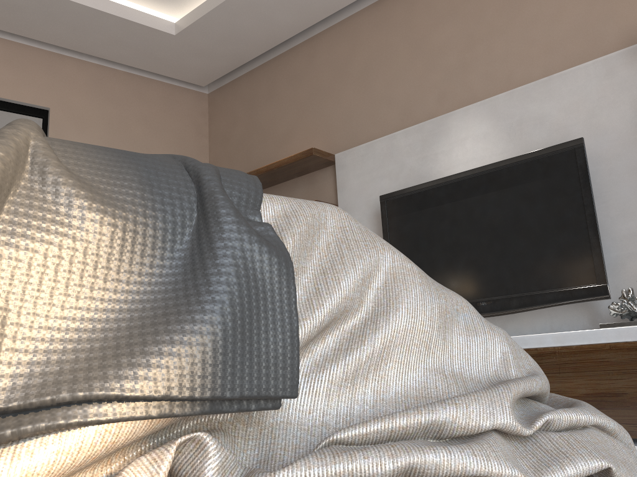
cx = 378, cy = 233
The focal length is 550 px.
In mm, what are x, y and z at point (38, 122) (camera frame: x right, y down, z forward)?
(-2215, -725, 3568)

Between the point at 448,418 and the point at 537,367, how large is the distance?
22 cm

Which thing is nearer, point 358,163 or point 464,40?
point 464,40

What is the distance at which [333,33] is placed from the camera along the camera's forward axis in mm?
3606

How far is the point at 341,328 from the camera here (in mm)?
573

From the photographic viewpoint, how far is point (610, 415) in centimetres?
189

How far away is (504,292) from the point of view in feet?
8.10

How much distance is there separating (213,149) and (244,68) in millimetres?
665

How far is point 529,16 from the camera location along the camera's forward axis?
2759mm

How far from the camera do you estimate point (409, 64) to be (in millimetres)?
3190

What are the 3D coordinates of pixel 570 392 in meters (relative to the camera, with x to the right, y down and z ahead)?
(0.70, 0.58, 1.98)

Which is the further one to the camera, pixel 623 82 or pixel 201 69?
pixel 201 69

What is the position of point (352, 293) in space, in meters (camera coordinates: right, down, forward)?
(-0.03, 0.06, 0.57)

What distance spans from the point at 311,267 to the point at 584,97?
2258mm

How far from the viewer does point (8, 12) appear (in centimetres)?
324

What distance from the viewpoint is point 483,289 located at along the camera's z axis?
2535 millimetres

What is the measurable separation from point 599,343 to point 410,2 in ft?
7.43

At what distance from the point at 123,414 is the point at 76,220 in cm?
15

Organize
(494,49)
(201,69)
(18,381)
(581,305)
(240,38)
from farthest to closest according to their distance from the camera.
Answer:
(201,69)
(240,38)
(494,49)
(581,305)
(18,381)

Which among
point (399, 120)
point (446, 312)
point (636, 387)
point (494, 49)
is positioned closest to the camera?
point (446, 312)

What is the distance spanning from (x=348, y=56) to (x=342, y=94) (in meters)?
0.25

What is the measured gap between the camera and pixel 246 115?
160 inches
